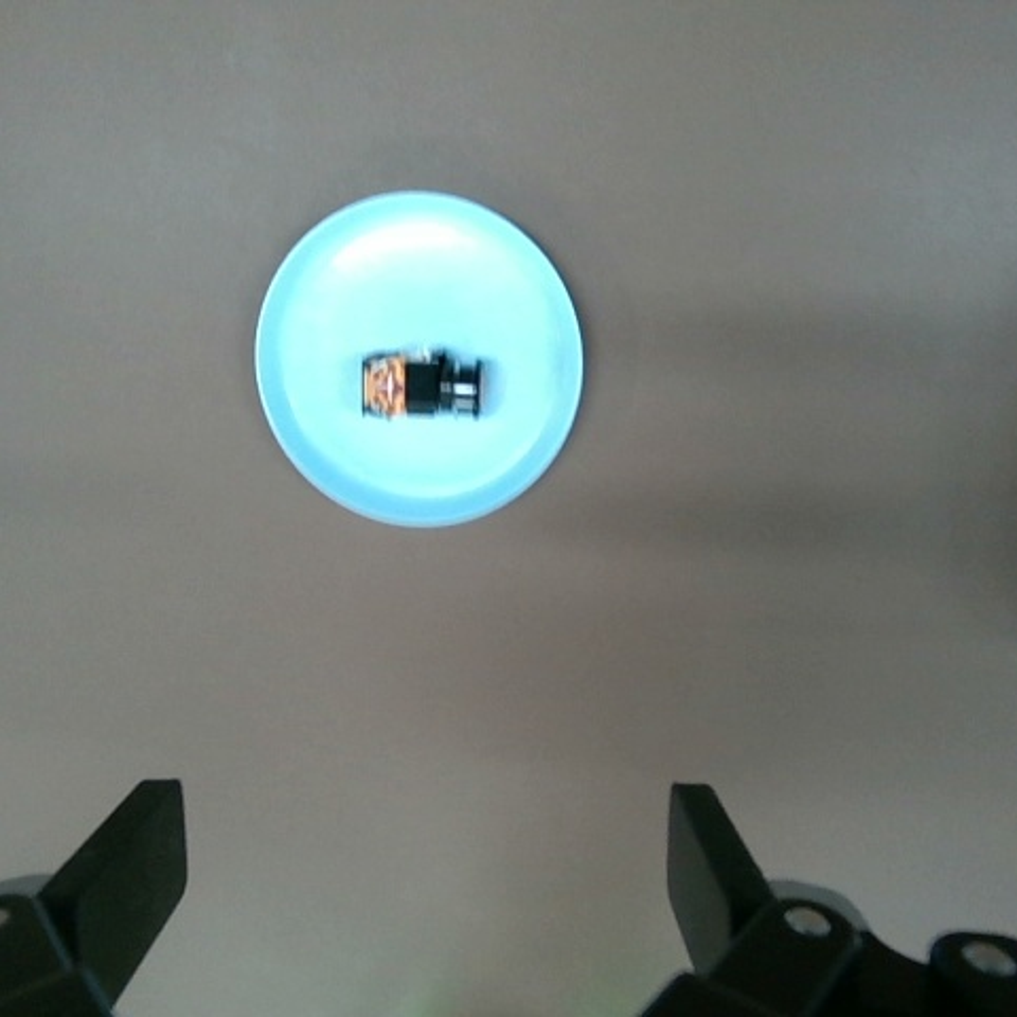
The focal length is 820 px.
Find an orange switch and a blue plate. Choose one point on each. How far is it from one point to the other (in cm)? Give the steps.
Orange switch: at (422, 388), depth ≈ 45.4 cm
Blue plate: at (316, 405), depth ≈ 48.3 cm
Difference across the image ≈ 6.4 cm
Depth difference = 48.3 - 45.4 = 2.9 cm
Straight-line distance = √(difference across the image² + depth difference²) = √(6.4² + 2.9²) = 7.0 cm
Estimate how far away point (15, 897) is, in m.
0.110
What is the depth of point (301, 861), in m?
0.593
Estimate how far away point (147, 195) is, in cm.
45.8
